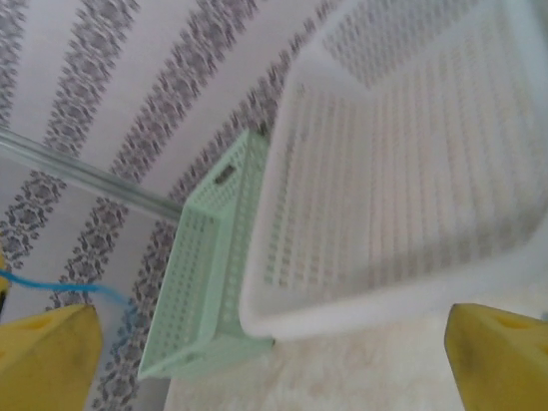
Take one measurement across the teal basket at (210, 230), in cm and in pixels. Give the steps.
True size ≈ 35.7 cm
Opposite edges: (200, 376), (264, 139)
Size in the image = √((264 - 200)² + (376 - 139)²) = 245 px
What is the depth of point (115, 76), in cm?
63.2
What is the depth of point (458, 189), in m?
0.31
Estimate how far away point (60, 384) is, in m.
0.08
